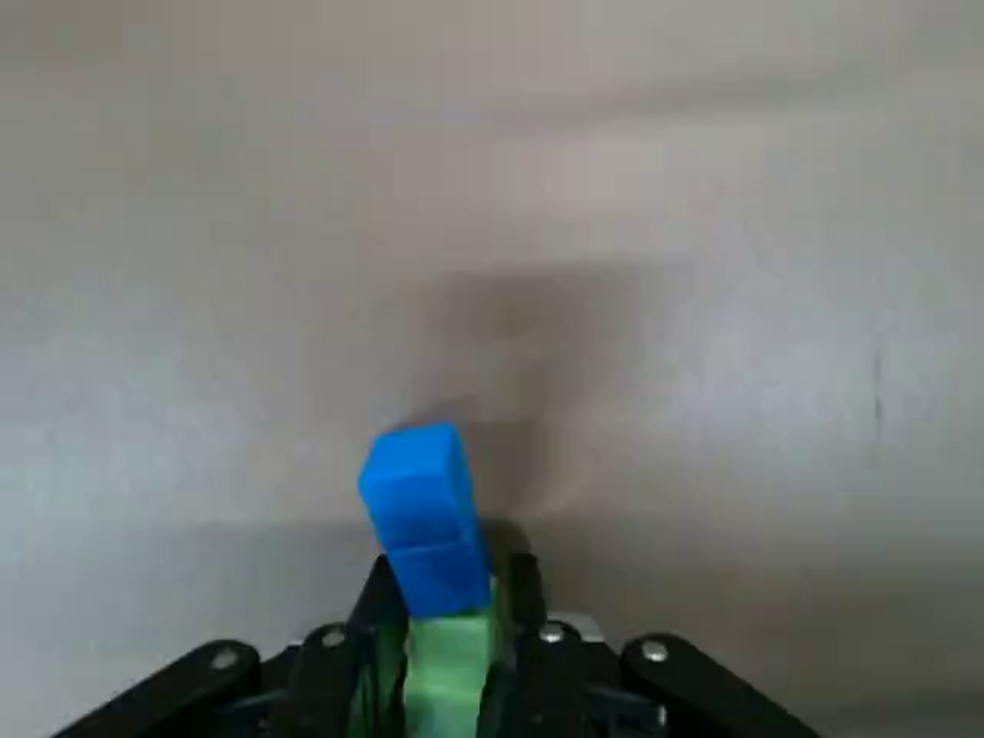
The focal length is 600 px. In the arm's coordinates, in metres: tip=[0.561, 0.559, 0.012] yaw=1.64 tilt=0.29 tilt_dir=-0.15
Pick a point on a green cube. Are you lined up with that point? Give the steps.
Green cube: at (445, 661)
Going straight down, the gripper lands at: (461, 580)
Offset right in the image ~ 0.000 m
Offset up in the image ~ 0.005 m, after correcting for the viewing angle (in raw pixels, the point is below the landing spot)
Image right, in the arm's axes = (cos(yaw), sin(yaw)) = (cos(1.64), sin(1.64)) = (-0.069, 0.998)
Image up, in the arm's axes = (-sin(yaw), cos(yaw)) = (-0.998, -0.069)
Move = offset right * image right + offset up * image up = 0.000 * (-0.069, 0.998) + 0.005 * (-0.998, -0.069) = (-0.005, 0.000) m
Target = tip + move = (0.561, 0.559) + (-0.005, 0.000) = (0.556, 0.559) m
Length of the move = sqrt((-0.005)**2 + 0.000**2) = 0.005 m
Lined up (within 0.02 m)? 0.005 < 0.02, so yes
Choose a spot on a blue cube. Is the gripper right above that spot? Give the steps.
Blue cube: at (423, 517)
Going straight down, the gripper lands at: (461, 580)
Offset right in the image ~ -0.004 m
Offset up in the image ~ 0.037 m
Image right, in the arm's axes = (cos(yaw), sin(yaw)) = (cos(1.64), sin(1.64)) = (-0.069, 0.998)
Image up, in the arm's axes = (-sin(yaw), cos(yaw)) = (-0.998, -0.069)
Move = offset right * image right + offset up * image up = -0.004 * (-0.069, 0.998) + 0.037 * (-0.998, -0.069) = (-0.037, -0.007) m
Target = tip + move = (0.561, 0.559) + (-0.037, -0.007) = (0.524, 0.552) m
Length of the move = sqrt((-0.037)**2 + (-0.007)**2) = 0.038 m
Lined up (within 0.02 m)? 0.038 >= 0.02, so no
